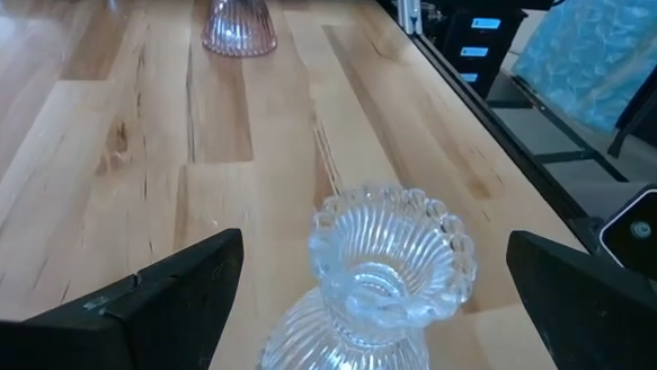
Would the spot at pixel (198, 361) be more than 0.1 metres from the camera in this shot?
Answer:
no
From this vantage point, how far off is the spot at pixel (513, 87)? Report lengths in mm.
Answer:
approximately 2288 millimetres
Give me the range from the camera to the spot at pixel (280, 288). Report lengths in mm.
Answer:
approximately 172 millimetres
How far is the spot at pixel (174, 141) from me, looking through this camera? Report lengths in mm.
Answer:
approximately 241 millimetres
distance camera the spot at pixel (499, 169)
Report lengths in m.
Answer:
approximately 0.254 metres
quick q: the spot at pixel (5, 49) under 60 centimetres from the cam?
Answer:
yes
